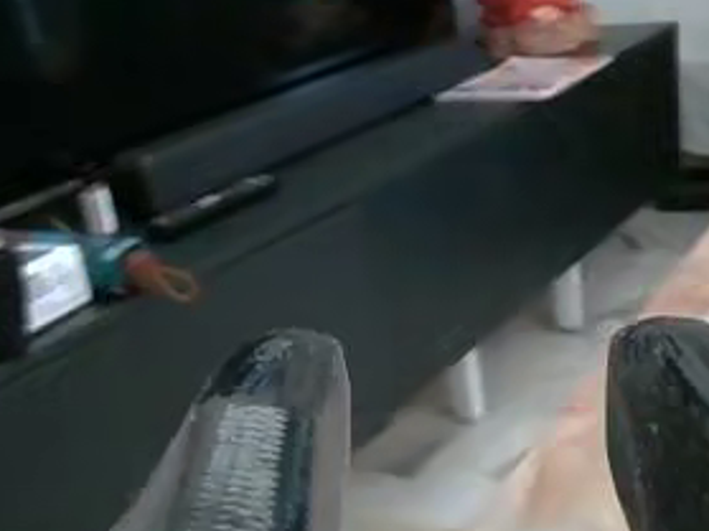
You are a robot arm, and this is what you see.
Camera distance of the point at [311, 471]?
About 2.7 inches from the camera.
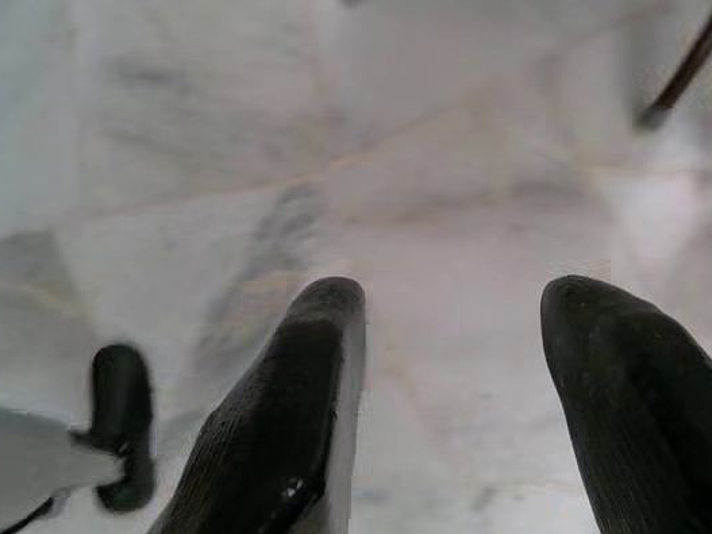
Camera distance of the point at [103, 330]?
About 27.5 inches from the camera.
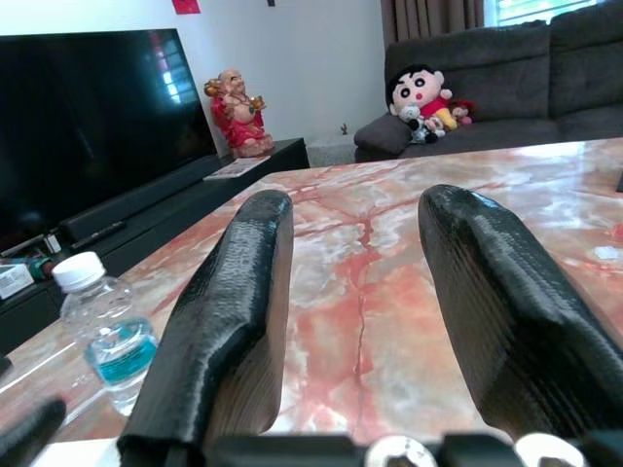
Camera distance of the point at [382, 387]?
About 11.5 inches from the camera.
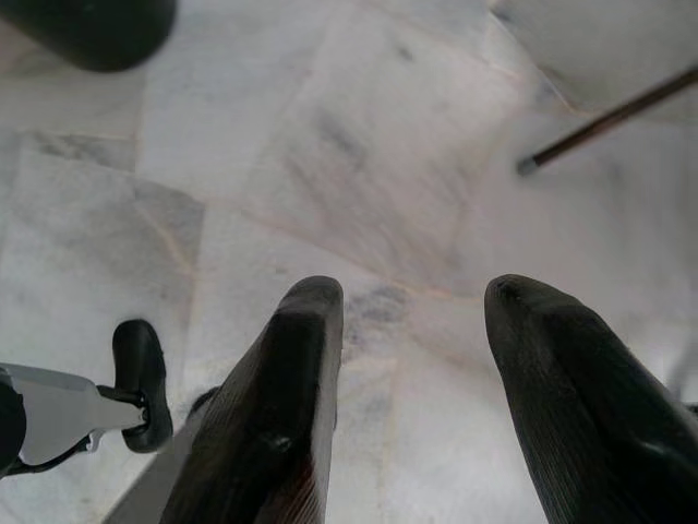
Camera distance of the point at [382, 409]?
About 26.6 inches from the camera.
